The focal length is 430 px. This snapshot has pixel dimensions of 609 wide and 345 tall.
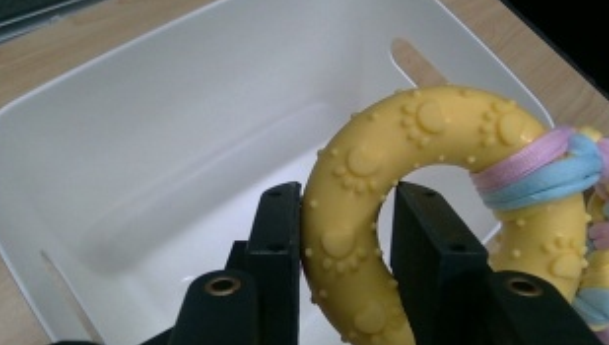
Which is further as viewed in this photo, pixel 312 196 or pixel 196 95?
pixel 196 95

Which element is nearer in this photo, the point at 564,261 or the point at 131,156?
the point at 564,261

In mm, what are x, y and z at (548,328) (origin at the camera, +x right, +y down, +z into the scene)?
(35, 22, 60)

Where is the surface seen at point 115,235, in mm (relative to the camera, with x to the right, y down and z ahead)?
(-137, 46, 305)

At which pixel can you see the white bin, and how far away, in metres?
(133, 105), 0.244 metres

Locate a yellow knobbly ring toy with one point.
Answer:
(361, 243)

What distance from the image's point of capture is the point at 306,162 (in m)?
0.360

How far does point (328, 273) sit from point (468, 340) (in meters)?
0.030

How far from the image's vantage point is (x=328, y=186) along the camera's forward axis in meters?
0.091

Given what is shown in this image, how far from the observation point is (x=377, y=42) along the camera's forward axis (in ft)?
1.034

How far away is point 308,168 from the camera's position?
35.9cm

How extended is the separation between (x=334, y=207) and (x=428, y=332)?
0.100 ft

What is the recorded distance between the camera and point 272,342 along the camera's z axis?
7.6 cm

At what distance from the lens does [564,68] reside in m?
0.477

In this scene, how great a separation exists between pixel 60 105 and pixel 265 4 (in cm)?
12.4

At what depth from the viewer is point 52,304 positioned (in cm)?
17.2

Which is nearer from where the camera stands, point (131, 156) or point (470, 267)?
point (470, 267)

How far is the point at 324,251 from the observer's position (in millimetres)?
90

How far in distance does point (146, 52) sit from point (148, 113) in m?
0.050
